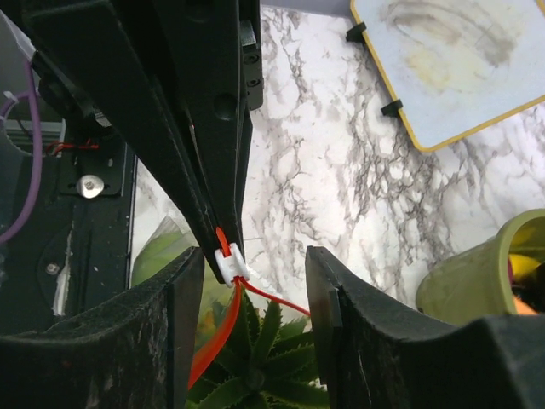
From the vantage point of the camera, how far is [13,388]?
0.04 metres

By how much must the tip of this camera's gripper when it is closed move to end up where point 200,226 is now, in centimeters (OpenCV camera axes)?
(-2.1, -1.1, -0.7)

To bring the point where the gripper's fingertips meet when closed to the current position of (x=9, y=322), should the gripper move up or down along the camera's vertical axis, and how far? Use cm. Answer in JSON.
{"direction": "down", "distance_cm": 10.0}

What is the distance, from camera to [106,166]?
44.3 centimetres

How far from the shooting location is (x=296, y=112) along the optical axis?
0.54m

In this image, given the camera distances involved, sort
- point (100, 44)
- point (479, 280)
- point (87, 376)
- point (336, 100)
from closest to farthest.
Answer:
1. point (87, 376)
2. point (100, 44)
3. point (479, 280)
4. point (336, 100)

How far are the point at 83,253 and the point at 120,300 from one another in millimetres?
361

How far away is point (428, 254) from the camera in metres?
0.50

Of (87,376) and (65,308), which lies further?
(65,308)

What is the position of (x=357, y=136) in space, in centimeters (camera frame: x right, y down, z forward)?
(12.5, -10.0, 54.8)

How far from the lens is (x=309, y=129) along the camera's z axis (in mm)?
534

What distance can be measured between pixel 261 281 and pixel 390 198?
222 millimetres

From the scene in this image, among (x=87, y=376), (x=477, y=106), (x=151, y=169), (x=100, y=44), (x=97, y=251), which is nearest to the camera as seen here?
(x=87, y=376)

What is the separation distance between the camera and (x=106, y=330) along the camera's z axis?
0.07 m

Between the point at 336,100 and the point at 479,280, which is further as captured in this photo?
the point at 336,100

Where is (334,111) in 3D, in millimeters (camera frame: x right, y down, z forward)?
(93, -140, 555)

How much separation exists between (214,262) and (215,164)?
41mm

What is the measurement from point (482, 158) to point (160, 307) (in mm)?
624

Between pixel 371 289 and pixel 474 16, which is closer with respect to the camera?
pixel 371 289

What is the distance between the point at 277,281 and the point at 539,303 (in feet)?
1.01

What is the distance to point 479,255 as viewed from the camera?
369 millimetres

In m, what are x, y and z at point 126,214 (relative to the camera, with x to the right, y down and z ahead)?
(-0.172, 0.012, 0.433)

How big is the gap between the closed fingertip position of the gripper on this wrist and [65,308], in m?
0.33

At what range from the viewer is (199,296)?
0.14 m

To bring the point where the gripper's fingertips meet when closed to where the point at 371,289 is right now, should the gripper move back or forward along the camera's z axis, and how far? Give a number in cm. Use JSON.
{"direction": "back", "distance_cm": 5.2}

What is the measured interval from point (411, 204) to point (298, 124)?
198mm

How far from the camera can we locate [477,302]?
351 mm
